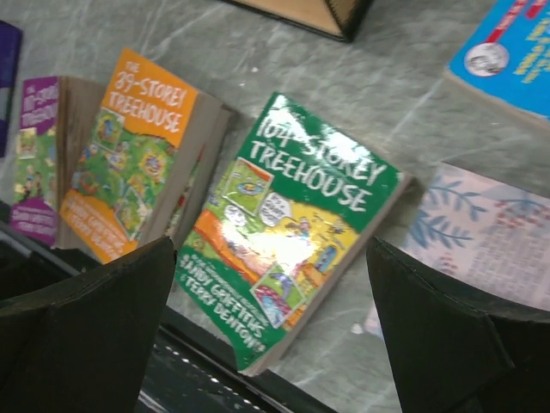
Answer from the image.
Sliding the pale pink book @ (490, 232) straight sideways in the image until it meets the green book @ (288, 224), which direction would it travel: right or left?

left

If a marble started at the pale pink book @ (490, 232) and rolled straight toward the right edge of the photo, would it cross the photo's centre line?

no

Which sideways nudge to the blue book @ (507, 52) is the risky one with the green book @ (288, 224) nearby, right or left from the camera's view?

left

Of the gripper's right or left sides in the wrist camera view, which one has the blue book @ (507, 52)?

right

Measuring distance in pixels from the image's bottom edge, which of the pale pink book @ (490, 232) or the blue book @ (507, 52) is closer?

the pale pink book

